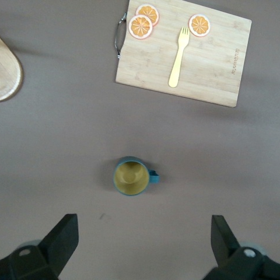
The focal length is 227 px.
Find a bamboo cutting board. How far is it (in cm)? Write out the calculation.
Pixel: (203, 64)
Edges: (115, 34), (244, 61)
Apparent size = sqrt((244 - 115)^2 + (61 - 34)^2) = 132 px
Real size: about 34.8 cm
Distance from the camera = focal length * real size / apparent size = 227 * 34.8 / 132 = 59.8 cm
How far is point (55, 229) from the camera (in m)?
0.130
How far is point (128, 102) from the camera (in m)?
0.588
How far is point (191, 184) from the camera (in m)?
0.631
